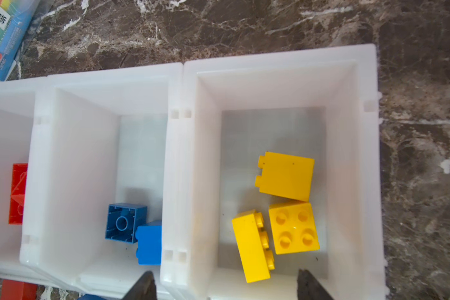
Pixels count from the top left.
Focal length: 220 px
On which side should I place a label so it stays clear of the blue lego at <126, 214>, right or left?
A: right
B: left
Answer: A
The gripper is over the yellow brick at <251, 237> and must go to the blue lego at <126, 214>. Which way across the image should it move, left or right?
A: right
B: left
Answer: B
